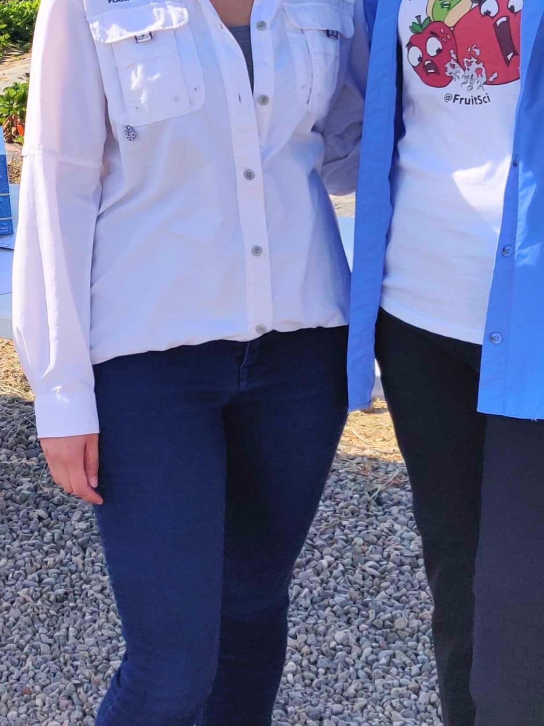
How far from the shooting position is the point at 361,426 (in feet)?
15.1

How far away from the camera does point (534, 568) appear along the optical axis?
1.78 metres

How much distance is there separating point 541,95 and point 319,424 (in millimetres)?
658

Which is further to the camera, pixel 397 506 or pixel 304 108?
pixel 397 506

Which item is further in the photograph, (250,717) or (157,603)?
(250,717)

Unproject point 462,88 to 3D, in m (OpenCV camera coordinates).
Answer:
(0.28, -0.40, 1.82)

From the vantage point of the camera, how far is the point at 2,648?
3379 mm

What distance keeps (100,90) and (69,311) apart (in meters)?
0.33

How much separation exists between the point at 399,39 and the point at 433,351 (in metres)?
0.47

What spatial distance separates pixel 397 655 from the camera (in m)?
3.28

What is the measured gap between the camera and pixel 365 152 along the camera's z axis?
192cm

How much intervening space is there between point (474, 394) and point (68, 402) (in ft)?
2.02

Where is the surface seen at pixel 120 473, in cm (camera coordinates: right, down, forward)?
(-24, 17, 198)

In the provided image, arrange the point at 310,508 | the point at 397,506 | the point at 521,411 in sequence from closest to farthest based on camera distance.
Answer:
the point at 521,411 → the point at 310,508 → the point at 397,506

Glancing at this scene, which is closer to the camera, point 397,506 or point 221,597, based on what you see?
point 221,597

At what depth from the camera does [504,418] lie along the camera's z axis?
181cm

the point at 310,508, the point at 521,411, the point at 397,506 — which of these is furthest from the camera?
the point at 397,506

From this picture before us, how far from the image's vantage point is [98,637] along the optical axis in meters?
3.40

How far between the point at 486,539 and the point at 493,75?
2.20ft

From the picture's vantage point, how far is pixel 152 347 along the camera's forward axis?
6.37 feet

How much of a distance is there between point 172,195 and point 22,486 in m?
2.45

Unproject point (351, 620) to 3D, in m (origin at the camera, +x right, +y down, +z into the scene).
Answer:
(0.21, 0.69, 3.45)

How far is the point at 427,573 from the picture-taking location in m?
2.12
